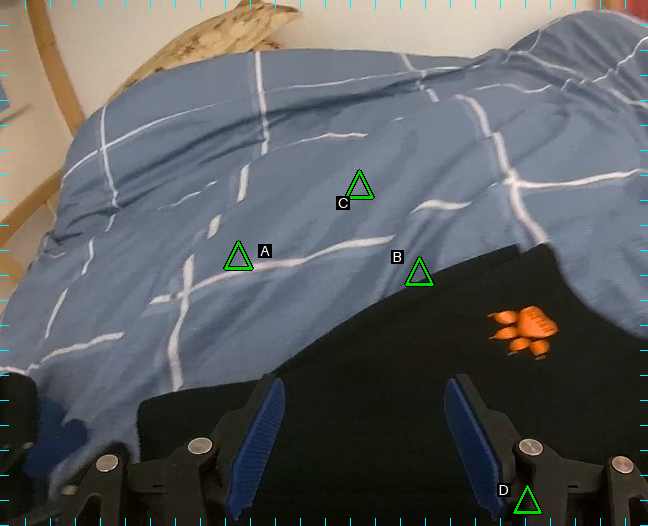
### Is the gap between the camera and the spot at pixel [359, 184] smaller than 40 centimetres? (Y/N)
Y

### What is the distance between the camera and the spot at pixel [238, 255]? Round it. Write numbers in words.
twenty-nine centimetres

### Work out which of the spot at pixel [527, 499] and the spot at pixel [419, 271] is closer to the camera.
the spot at pixel [527, 499]

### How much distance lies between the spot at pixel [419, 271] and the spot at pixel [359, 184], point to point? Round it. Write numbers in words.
twelve centimetres

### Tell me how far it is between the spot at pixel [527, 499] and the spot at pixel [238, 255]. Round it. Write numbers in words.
twenty-eight centimetres

